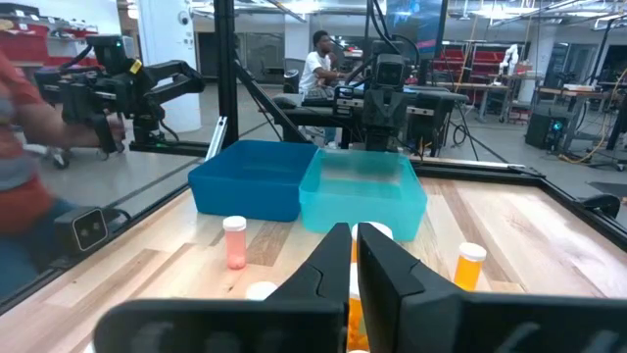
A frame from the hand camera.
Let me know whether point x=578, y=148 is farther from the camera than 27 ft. no
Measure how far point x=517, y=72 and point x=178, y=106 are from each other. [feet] 15.7 ft
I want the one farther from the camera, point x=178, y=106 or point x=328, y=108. point x=178, y=106
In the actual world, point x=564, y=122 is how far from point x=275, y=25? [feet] 14.3 ft
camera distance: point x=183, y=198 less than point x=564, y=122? yes
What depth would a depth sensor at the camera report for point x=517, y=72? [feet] 15.2 ft
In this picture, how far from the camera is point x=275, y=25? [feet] 14.7 ft
